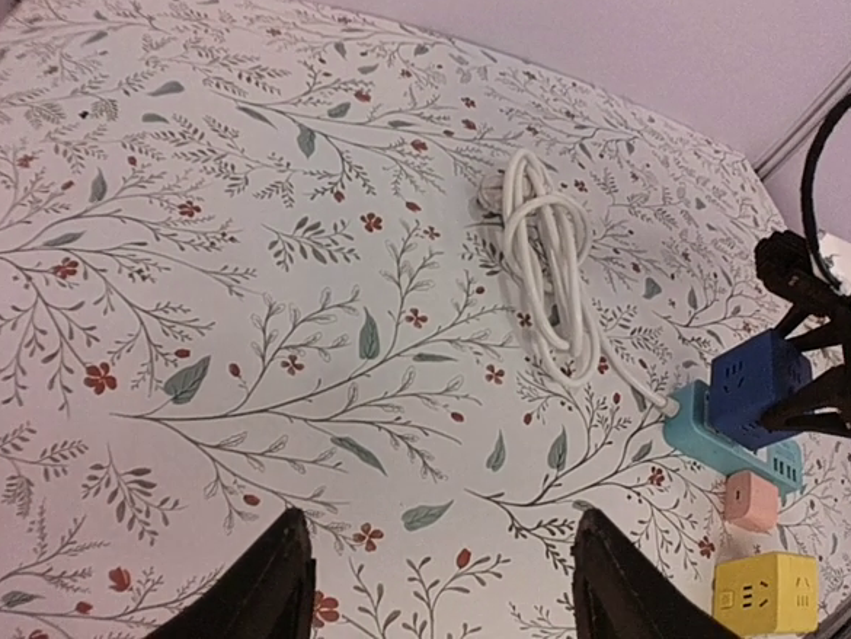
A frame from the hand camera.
[INFO] tool tip to the teal power strip along axis: 7.2 inches
[INFO] delta to the yellow cube located at x=768, y=593 (gripper frame): right by 8.5 inches; down by 7.9 inches; forward by 2.6 inches
[INFO] lateral correction for the pink cube located at x=748, y=499: right
[INFO] Euclidean distance to the dark blue cube plug from fingertips: 11.0 inches
[INFO] the teal power strip horizontal side vs hand: right
[INFO] forward distance from the fingertips along the gripper's pointing direction to the pink cube located at x=748, y=499: 5.8 inches
